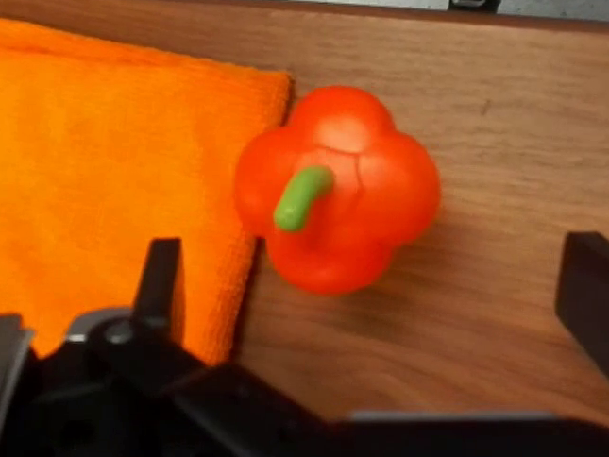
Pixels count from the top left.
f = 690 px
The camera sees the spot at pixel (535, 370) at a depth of 212 mm.
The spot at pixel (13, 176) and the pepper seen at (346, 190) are 144 mm apart.
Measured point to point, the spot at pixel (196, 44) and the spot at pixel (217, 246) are 77 mm apart.
